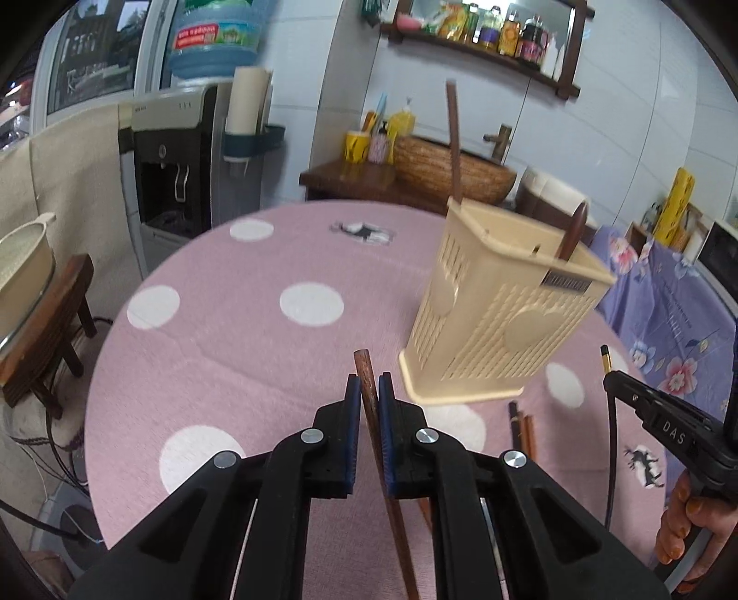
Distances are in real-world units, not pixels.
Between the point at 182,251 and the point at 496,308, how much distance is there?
38.4 centimetres

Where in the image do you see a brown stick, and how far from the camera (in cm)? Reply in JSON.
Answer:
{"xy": [452, 138], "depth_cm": 15.5}

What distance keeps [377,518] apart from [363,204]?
0.54 metres

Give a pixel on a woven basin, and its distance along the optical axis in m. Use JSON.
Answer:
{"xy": [424, 165], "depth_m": 0.646}

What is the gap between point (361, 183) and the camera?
690 mm

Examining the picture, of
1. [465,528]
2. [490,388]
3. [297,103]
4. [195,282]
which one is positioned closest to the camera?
[465,528]

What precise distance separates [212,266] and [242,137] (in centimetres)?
39.6

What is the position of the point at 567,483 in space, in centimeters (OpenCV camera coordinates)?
(18.7, 16.5, 17.9)

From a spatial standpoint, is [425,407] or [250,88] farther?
[250,88]

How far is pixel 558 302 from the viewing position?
0.542 ft

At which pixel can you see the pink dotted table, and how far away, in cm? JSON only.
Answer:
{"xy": [230, 360], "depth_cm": 22.5}

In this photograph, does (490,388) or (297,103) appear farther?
(297,103)

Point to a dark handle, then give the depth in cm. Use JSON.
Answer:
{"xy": [572, 230], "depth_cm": 19.5}

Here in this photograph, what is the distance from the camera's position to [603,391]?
0.28 metres

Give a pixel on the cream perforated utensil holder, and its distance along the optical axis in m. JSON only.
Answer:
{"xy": [498, 323], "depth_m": 0.170}

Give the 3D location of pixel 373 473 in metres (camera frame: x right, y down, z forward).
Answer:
(0.003, 0.117, 0.178)

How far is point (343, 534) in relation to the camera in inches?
5.52

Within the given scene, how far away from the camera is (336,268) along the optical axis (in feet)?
1.19

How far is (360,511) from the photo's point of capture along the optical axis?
15.5cm

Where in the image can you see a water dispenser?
[175, 175]

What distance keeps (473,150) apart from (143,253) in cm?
124.3

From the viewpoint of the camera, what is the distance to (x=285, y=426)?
193mm

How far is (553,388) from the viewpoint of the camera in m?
0.27
